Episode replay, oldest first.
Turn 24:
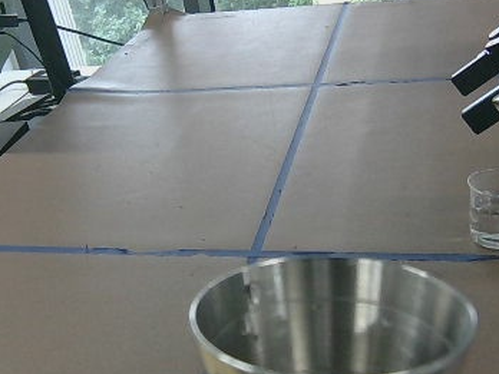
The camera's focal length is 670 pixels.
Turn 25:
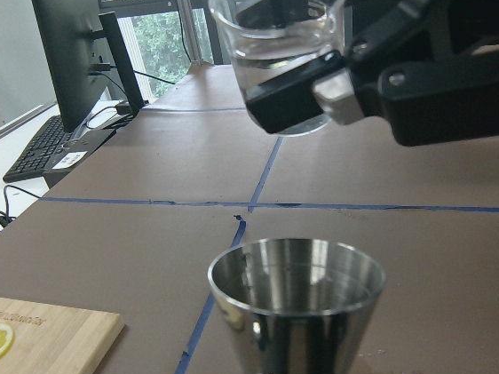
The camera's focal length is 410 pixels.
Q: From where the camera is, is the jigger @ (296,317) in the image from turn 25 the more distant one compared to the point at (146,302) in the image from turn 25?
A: no
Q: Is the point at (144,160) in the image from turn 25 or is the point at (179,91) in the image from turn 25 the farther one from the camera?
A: the point at (179,91) in the image from turn 25
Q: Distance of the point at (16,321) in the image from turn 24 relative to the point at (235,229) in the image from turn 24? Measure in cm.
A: ~21.9cm
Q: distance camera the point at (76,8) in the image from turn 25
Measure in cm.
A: ~99.5cm
